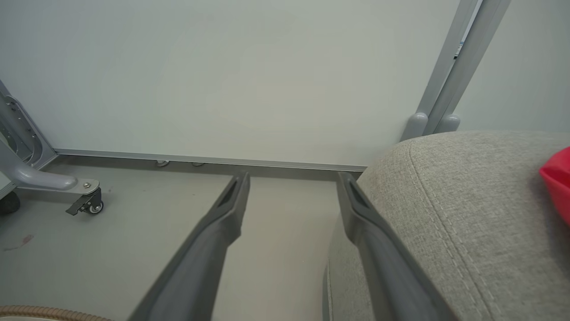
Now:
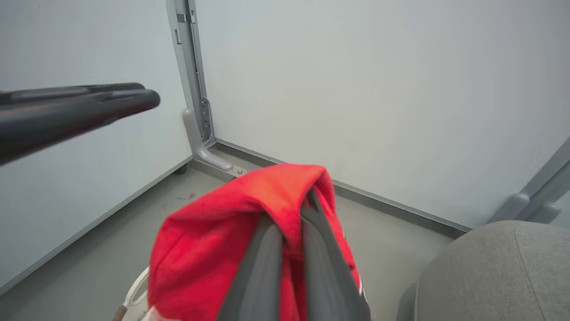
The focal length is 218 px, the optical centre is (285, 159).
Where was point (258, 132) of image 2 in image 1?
[101, 123]
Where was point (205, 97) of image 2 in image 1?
[9, 96]
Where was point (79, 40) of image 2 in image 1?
out of view
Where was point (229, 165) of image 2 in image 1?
[69, 180]
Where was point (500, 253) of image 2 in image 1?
[399, 191]
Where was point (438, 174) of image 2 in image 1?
[330, 116]
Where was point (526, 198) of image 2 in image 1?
[424, 116]
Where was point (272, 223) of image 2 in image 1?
moved
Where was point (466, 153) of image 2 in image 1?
[350, 81]
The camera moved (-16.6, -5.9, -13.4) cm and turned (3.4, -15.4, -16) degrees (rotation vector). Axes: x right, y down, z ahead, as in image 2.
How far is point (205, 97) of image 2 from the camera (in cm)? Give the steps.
Match in image 1: (9, 96)
Lens distortion: too large to triangulate
Estimated depth ≈ 77.6 cm
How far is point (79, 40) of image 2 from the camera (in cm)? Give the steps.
Match in image 1: out of view, so can't triangulate
Estimated depth ≈ 38.7 cm
